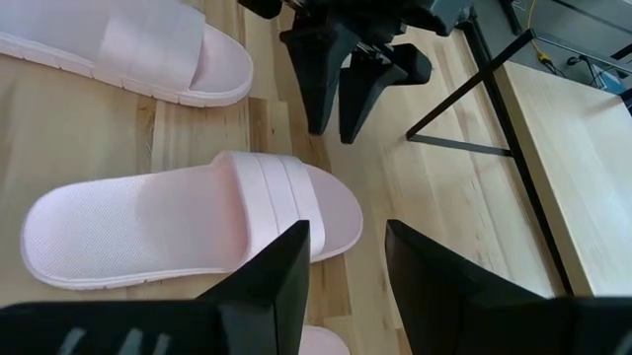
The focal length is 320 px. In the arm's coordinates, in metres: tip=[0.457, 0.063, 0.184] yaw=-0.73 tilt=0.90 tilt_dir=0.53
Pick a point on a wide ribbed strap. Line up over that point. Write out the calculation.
Wide ribbed strap: at (154, 31)
Where the gripper would land: (252, 299)
Offset right in the picture ≈ -0.117 m
Offset up in the picture ≈ 0.198 m
Picture right, in the arm's axes = (cos(yaw), sin(yaw)) = (cos(-0.73), sin(-0.73)) = (0.745, -0.667)
Picture up, in the arm's axes = (-sin(yaw), cos(yaw)) = (0.667, 0.745)
Move = offset right · picture right + offset up · picture up = -0.117 · (0.745, -0.667) + 0.198 · (0.667, 0.745) = (0.045, 0.226) m
Goal = tip + move = (0.457, 0.063) + (0.045, 0.226) = (0.502, 0.289) m
Distance to move = √(0.045² + 0.226²) = 0.230 m
Lined up before moving (within 0.02 m)? 0.230 ≥ 0.02, so no
